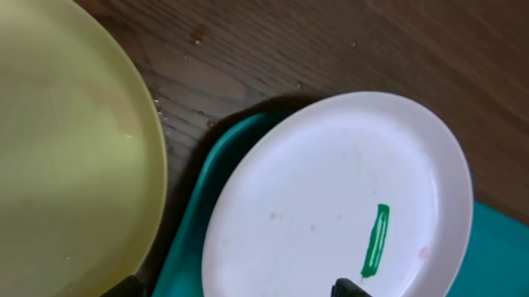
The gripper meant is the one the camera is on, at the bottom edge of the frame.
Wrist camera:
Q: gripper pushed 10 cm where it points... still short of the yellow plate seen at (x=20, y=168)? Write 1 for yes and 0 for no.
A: 0
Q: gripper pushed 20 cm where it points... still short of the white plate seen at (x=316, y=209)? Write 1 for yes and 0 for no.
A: 0
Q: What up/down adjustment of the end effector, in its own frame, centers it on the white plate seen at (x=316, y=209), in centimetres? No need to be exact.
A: down: 4
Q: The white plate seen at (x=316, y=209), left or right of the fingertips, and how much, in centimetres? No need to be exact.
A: right: 5
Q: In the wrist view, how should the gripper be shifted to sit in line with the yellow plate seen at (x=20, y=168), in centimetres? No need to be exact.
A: left: 11, up: 0
